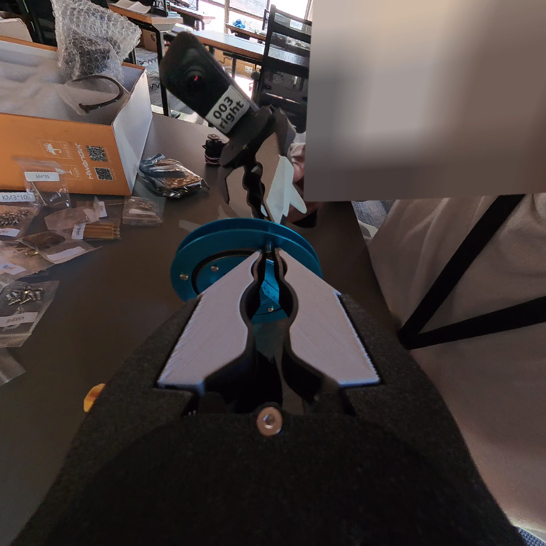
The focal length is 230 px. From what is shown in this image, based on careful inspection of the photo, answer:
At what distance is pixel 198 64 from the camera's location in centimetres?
19.0

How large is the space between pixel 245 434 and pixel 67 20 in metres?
0.622

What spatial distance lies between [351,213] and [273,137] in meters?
0.271

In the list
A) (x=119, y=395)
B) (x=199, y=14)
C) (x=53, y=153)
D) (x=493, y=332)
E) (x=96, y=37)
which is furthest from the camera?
(x=199, y=14)

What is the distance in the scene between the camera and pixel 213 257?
156 millimetres

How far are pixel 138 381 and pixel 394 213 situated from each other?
0.330 meters

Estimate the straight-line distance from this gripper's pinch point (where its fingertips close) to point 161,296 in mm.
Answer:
142

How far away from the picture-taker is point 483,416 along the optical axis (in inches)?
7.39

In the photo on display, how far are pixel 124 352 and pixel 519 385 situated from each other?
305 millimetres

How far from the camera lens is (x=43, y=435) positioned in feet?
0.487

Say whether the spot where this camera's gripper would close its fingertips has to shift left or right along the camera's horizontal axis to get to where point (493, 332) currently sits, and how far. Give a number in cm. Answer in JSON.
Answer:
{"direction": "right", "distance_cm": 17.3}

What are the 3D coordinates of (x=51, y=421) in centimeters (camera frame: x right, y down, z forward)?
(-14.8, 10.0, 15.4)

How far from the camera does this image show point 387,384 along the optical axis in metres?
0.063

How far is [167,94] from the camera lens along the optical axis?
6.997 ft

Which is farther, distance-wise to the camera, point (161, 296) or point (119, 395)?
point (161, 296)

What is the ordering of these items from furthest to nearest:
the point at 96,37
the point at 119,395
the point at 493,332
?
the point at 96,37, the point at 493,332, the point at 119,395

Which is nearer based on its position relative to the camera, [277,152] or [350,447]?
[350,447]

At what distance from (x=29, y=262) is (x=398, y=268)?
0.387 metres

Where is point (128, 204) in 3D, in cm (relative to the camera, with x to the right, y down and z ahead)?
(-19.1, -9.0, 30.1)

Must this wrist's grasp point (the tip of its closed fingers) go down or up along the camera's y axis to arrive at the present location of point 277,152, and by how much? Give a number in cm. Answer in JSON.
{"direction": "up", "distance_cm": 8.3}

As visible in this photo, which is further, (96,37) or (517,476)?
(96,37)

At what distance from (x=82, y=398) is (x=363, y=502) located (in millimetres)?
204

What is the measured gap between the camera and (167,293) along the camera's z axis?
0.769 feet

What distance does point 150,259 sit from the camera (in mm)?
257

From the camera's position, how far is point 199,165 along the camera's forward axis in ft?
1.380

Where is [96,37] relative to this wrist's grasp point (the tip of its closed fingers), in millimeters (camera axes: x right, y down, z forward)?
(-294, -377, 229)

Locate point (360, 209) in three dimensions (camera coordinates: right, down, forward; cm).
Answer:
(77.8, -56.3, 203.9)
